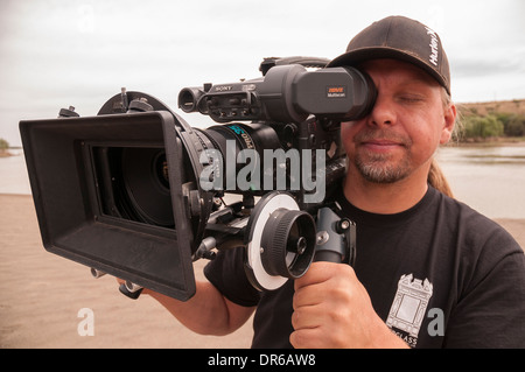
Question: What's the camera's distance to the black baseball cap in centimetres?
Answer: 88.1 cm

